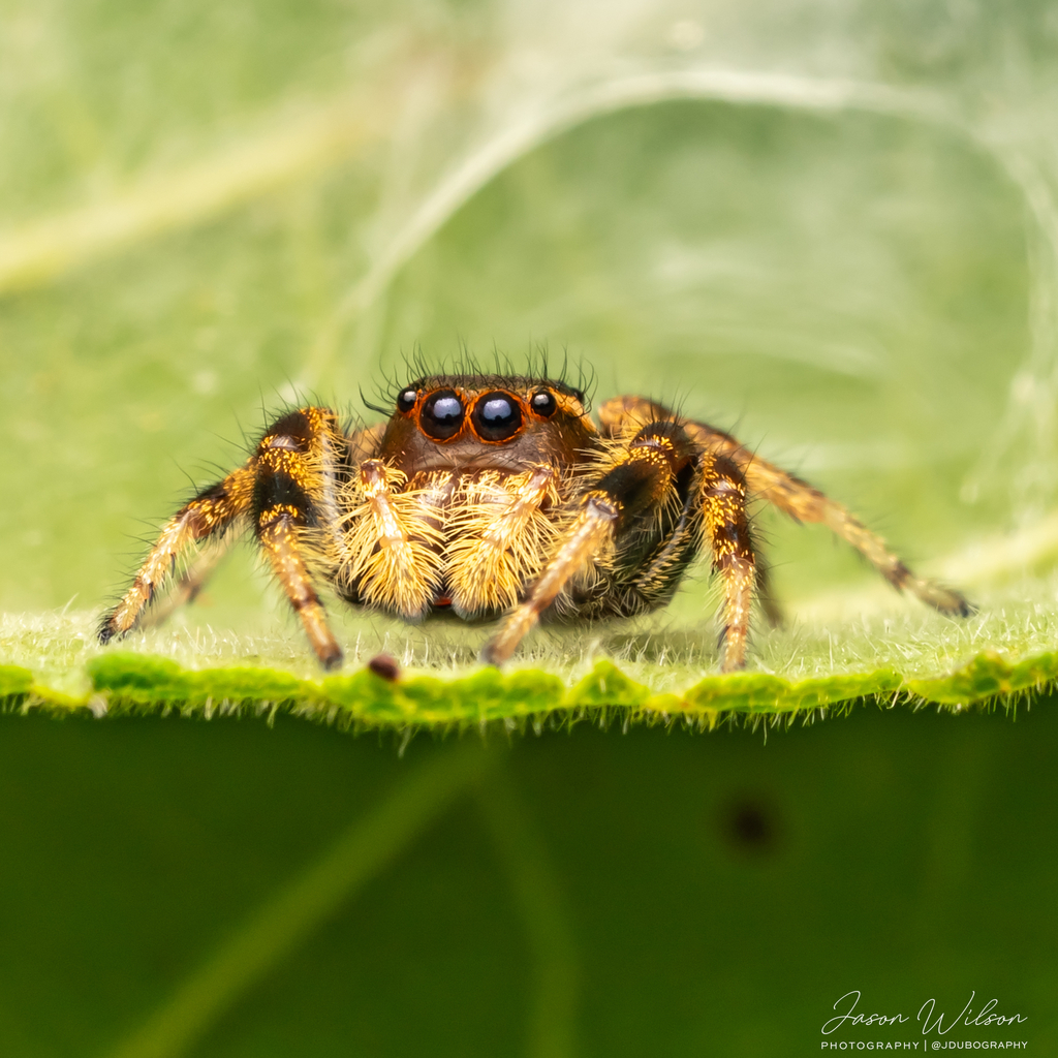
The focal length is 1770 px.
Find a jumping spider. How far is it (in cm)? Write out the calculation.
Position in the image: (499, 515)
Opposite edges: (169, 521), (951, 590)
Apparent size = sqrt((951 - 169)**2 + (590 - 521)**2) = 785 px
Actual size ~ 1.3 cm
Distance from the camera = focal length * actual size / apparent size = 1770 * 1.3 / 785 = 2.9 cm
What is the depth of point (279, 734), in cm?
2.3
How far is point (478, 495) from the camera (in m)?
0.029
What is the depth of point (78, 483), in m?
0.040
